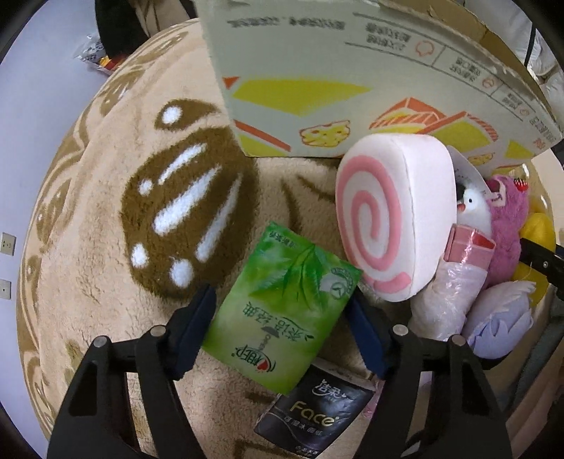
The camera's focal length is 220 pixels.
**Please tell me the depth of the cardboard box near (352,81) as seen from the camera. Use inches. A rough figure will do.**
Around 3 in.

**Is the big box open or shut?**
Open at the top

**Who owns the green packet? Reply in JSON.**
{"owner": null, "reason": "The photo can't show who owns the green packet."}

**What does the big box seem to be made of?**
It seems to be made of cardboard.

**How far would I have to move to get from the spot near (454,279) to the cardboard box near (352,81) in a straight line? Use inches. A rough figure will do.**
Around 4 in.

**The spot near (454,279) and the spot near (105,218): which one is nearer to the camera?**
The spot near (454,279).

